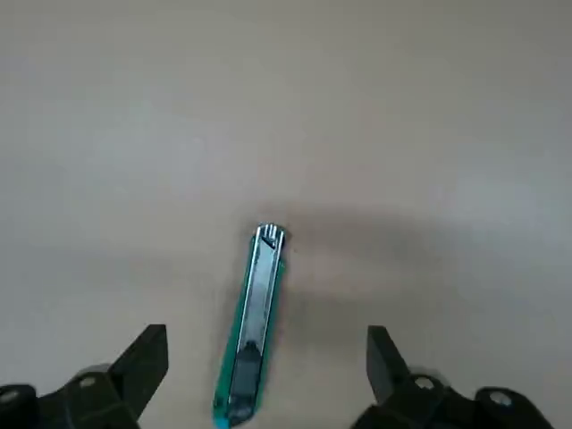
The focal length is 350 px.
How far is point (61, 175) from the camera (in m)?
0.280
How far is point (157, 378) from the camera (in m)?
0.130
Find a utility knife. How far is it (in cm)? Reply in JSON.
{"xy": [251, 335], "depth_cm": 27.8}
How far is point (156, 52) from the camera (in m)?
0.276
